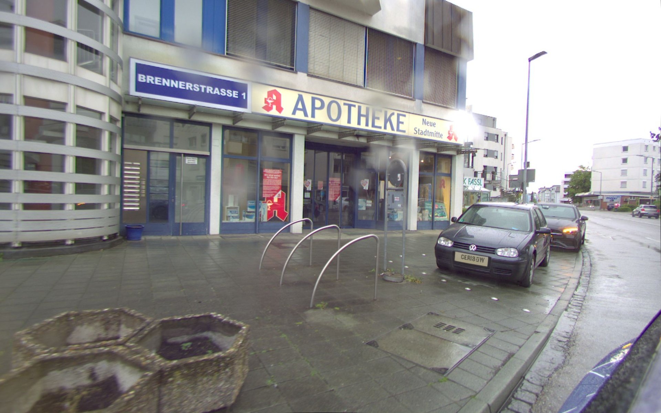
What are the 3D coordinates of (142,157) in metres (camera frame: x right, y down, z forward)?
(-4.70, -1.10, 8.72)

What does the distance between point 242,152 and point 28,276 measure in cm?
744

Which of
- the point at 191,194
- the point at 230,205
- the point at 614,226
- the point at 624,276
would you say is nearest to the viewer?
the point at 624,276

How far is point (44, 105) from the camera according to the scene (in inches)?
272

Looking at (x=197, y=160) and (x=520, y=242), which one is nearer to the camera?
(x=520, y=242)

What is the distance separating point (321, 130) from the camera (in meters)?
11.0

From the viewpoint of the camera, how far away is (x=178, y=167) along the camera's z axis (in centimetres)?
1039

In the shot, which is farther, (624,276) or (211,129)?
(211,129)

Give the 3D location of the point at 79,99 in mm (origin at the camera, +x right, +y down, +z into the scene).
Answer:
(-4657, -1874, 6438)

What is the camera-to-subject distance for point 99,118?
677 centimetres

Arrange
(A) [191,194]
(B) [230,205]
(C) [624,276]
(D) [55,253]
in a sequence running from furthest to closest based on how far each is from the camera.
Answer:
(A) [191,194]
(B) [230,205]
(C) [624,276]
(D) [55,253]

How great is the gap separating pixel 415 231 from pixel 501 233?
6728 mm

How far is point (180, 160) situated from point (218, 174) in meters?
1.53

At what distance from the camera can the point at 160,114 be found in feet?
29.1

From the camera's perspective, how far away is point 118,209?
7.53 m

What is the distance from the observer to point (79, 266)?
17.7ft

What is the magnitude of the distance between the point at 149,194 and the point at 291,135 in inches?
171

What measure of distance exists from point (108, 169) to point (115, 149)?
78cm

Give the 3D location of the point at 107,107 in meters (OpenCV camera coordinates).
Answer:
(-4.46, -1.88, 6.99)

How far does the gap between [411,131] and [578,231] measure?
6.06 meters

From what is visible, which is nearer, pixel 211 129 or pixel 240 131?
pixel 211 129

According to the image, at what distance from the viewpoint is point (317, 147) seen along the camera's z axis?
12599 mm

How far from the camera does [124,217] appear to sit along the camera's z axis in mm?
8584
